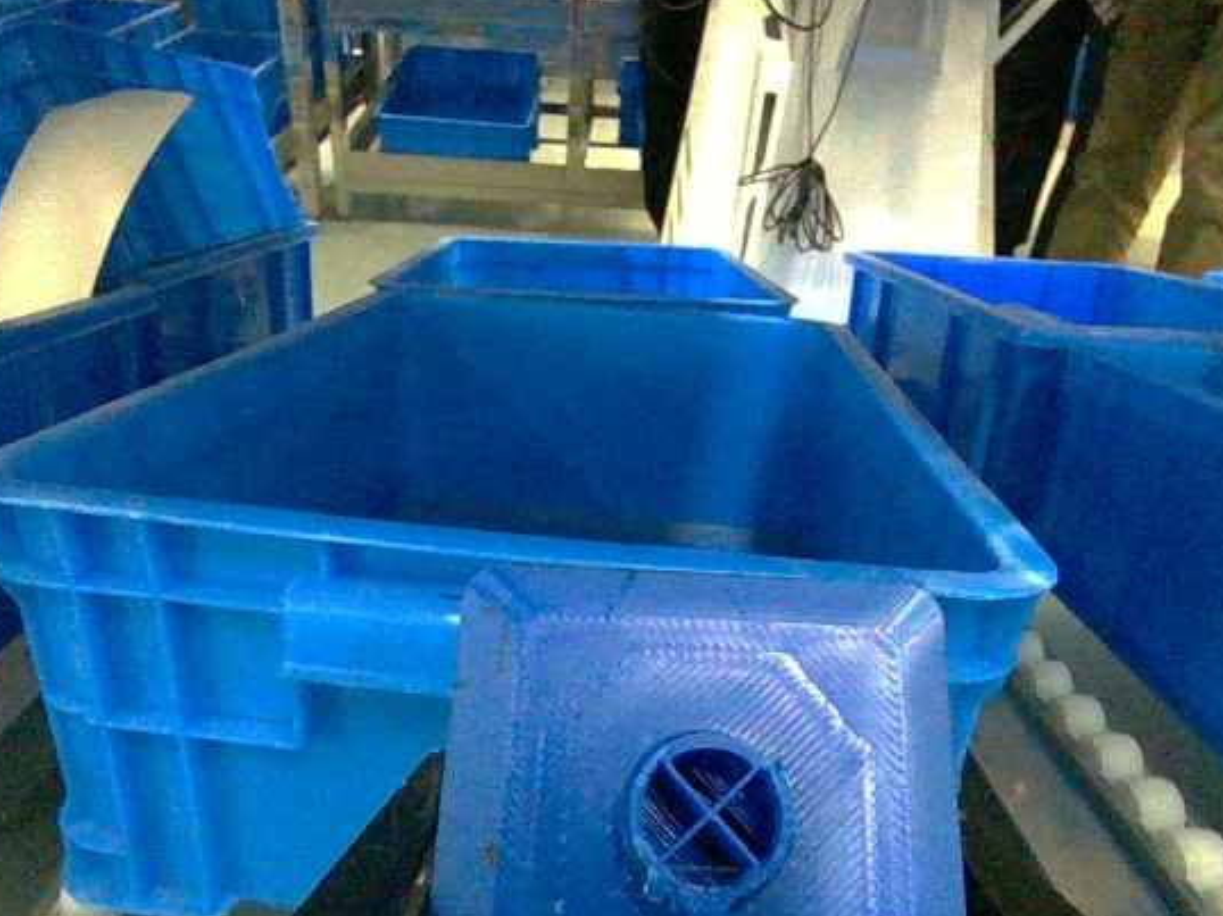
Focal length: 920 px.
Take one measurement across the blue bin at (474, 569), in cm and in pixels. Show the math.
True span ≈ 32.0 cm
Edges: (39, 666), (958, 463)
Span in the image = √((958 − 39)² + (666 − 463)²) = 941 px
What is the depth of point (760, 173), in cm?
135.2
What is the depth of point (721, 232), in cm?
142.2
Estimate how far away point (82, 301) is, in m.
0.54
